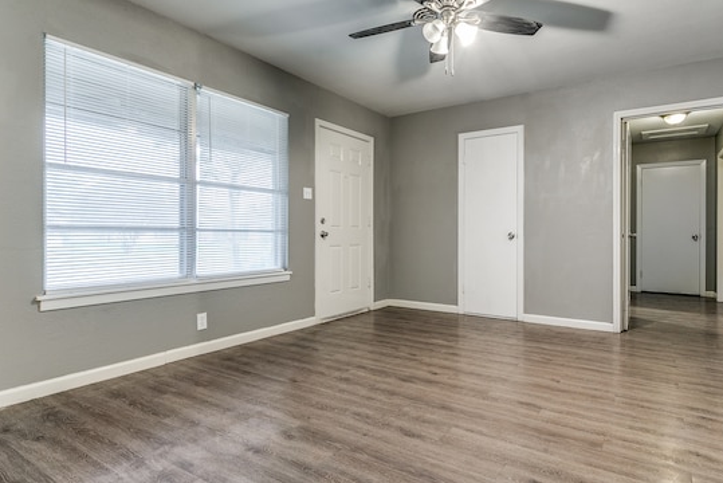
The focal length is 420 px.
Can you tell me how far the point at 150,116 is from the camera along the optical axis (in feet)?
10.00

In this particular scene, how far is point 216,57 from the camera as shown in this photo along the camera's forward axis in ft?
11.4

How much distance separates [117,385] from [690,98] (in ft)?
16.6

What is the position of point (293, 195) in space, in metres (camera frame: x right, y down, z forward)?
(-0.67, -0.46, 4.20)

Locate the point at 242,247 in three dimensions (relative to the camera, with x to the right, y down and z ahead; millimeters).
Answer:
(-1041, 50, 3737)

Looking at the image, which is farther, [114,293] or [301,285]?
[301,285]

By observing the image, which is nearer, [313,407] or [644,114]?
[313,407]

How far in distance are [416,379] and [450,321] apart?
6.45ft

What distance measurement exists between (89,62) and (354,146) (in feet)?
9.29

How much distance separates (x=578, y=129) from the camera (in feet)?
13.9

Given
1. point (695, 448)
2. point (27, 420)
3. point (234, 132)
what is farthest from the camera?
point (234, 132)

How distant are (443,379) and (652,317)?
3455 mm

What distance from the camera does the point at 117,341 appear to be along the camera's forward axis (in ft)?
9.46

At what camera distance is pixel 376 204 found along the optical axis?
213 inches

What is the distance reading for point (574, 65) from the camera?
147 inches

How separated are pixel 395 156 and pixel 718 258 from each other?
16.8ft

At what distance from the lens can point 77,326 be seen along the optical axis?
2.69 m

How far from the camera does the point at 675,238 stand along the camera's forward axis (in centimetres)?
652

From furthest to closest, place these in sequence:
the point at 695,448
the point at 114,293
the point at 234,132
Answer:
the point at 234,132 → the point at 114,293 → the point at 695,448

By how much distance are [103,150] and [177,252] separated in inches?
33.9

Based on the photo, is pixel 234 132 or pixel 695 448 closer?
pixel 695 448

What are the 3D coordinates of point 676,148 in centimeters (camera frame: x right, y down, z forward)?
(505, -150, 652)

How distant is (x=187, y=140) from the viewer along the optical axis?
3284 mm
